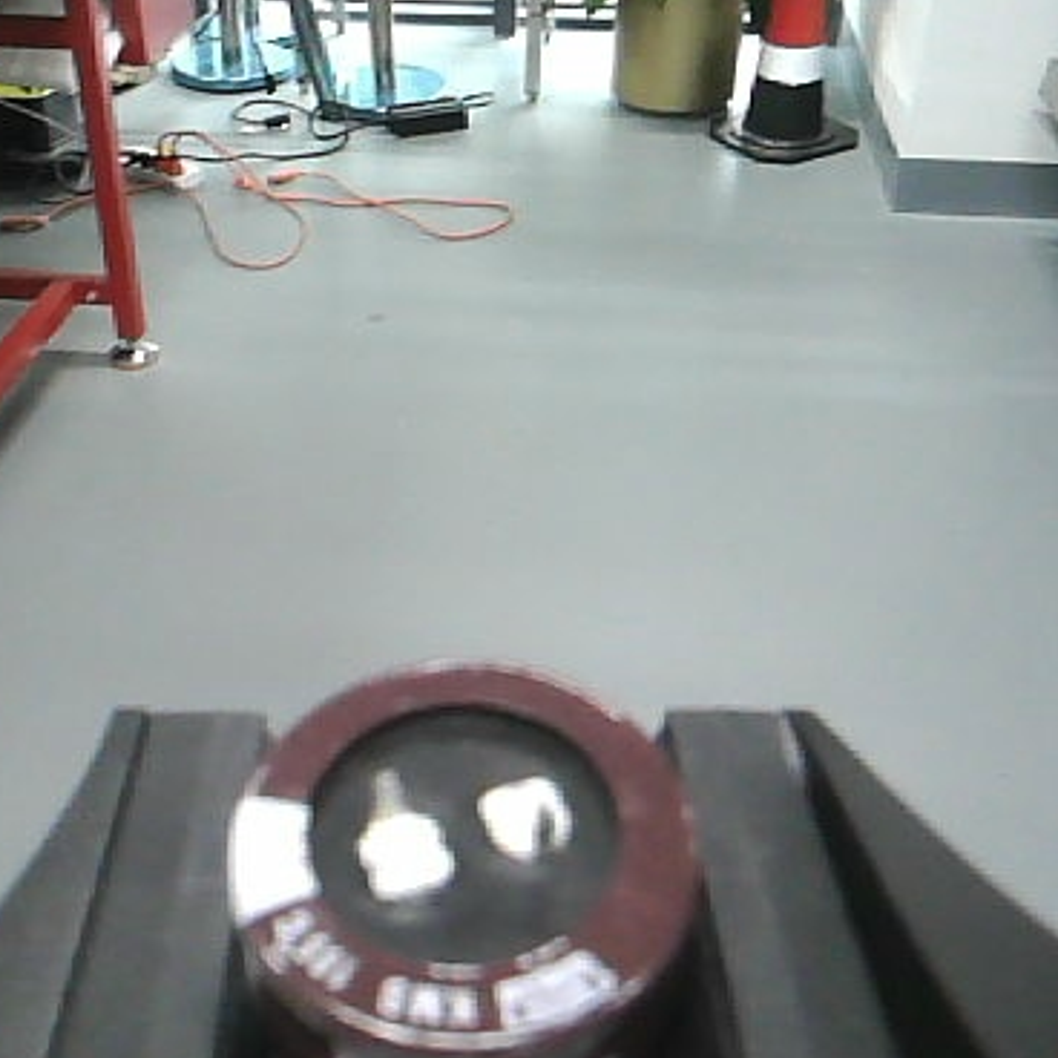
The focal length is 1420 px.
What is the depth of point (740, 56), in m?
3.305
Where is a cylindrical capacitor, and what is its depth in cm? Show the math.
Location: (467, 875)
Edge pixels: (234, 914), (694, 914)
Span in pixels = 694 − 234 = 460 px
Actual span ≈ 2.9 cm
Depth = focal length × actual span ÷ span in pixels = 1420 × 2.9 ÷ 460 = 9.0 cm
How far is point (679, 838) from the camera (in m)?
0.098
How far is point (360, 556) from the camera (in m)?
1.863
